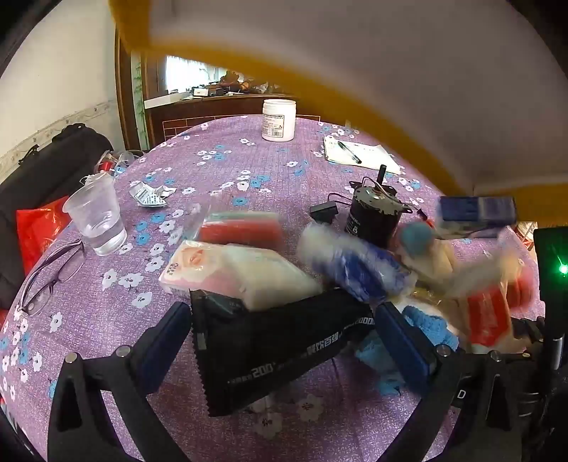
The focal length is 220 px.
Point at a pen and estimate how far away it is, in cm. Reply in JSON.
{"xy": [353, 155], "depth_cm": 46.2}
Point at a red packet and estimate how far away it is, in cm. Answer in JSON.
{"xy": [241, 227], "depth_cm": 22.3}
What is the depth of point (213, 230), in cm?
22.6
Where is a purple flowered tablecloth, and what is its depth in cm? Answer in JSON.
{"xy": [107, 320], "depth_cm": 14.0}
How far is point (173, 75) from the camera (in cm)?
108.3
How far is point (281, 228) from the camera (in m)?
0.252
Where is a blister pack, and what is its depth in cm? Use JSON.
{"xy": [149, 195], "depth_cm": 26.5}
